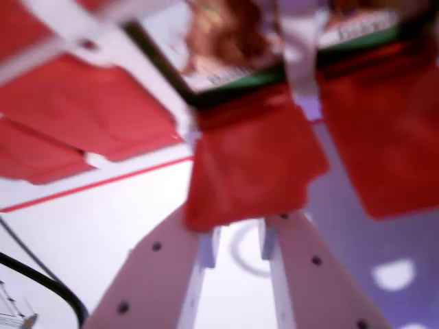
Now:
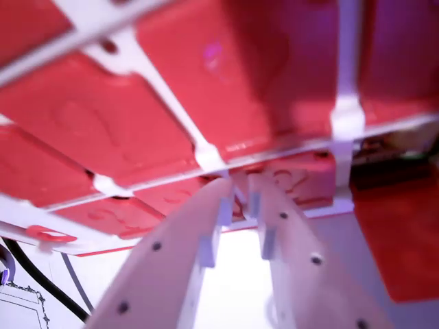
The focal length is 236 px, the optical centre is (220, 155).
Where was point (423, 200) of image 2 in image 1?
[414, 85]
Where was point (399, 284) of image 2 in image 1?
[379, 197]
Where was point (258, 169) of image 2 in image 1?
moved
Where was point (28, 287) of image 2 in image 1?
out of view
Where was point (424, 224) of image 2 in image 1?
[415, 116]
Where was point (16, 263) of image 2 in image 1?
out of view
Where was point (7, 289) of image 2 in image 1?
out of view
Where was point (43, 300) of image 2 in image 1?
out of view
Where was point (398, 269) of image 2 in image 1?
[377, 177]
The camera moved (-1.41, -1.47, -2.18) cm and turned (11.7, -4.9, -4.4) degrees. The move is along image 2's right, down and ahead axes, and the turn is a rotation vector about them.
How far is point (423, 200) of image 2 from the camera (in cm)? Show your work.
In image 1: (414, 85)
Lens distortion: small
Corrected for the turn = (414, 85) rotated by (-11.7, 4.9, 4.4) degrees = (446, 148)
Disparity in y = 148 - 200 = -52 px
Pixels from centre = 148 - 155 = -7 px
Depth = (focal length * move down - pixels from centre * move ahead) / disparity = (236 * (-1.47) - (-7) * (-2.18)) / (-52) = (-346.92 - 15.26) / (-52) = -362.18 / (-52) = 7.0 cm
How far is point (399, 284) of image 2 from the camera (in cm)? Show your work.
In image 1: (379, 197)
Lens distortion: small
Corrected for the turn = (379, 197) rotated by (-11.7, 4.9, 4.4) degrees = (417, 269)
Disparity in x = 417 - 399 = 18 px
Pixels from centre = 417 - 220 = 197 px
Depth = (focal length * move right - pixels from centre * move ahead) / disparity = (236 * (-1.41) - 197 * (-2.18)) / 18 = (-332.76 - (-429.46)) / 18 = 96.7 / 18 = 5.4 cm
